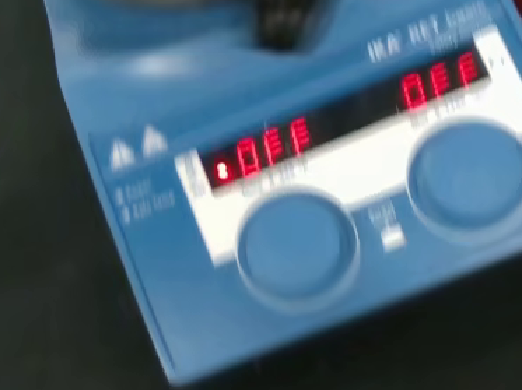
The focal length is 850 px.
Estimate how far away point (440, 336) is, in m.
0.302
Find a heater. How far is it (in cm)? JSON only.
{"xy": [333, 208], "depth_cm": 28.1}
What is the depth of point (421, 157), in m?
0.281
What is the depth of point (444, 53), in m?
0.289
